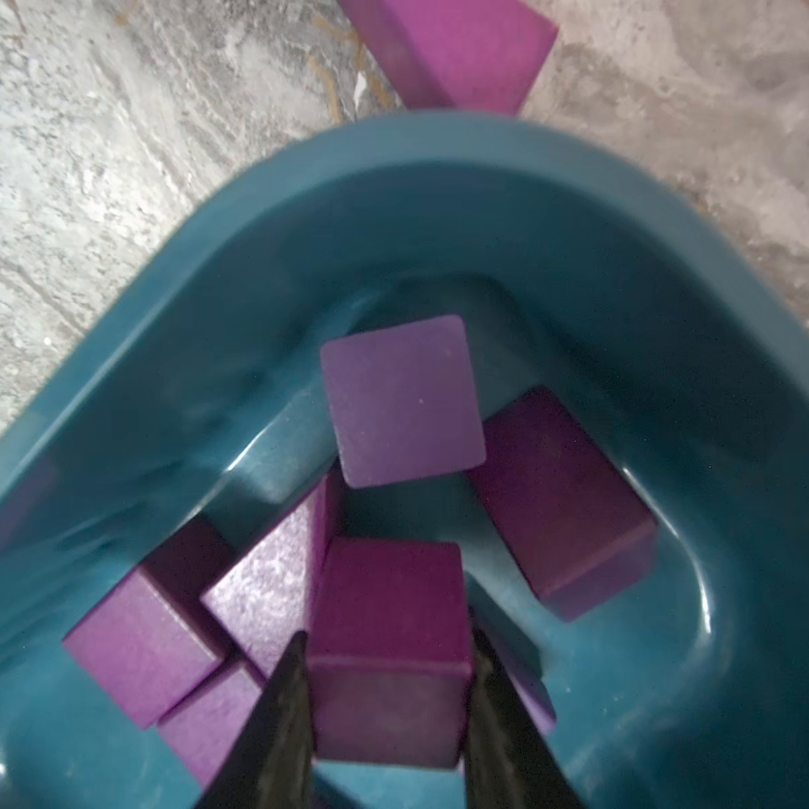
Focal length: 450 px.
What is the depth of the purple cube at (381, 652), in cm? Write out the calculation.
True size ≈ 2.8 cm
Endpoints: (308, 649), (472, 656)
Size in pixels = sqrt((472 - 308)^2 + (656 - 649)^2) = 164 px
Distance from the camera = focal length * true size / size in pixels = 450 * 2.8 / 164 = 7.7 cm
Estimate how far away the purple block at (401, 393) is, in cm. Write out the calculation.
True size ≈ 2.9 cm
Endpoints: (389, 328), (418, 478)
Size in pixels = sqrt((418 - 389)^2 + (478 - 328)^2) = 153 px
Distance from the camera = focal length * true size / size in pixels = 450 * 2.9 / 153 = 8.5 cm
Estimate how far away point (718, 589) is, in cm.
12.1
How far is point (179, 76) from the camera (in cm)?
11.8
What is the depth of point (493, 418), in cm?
11.5
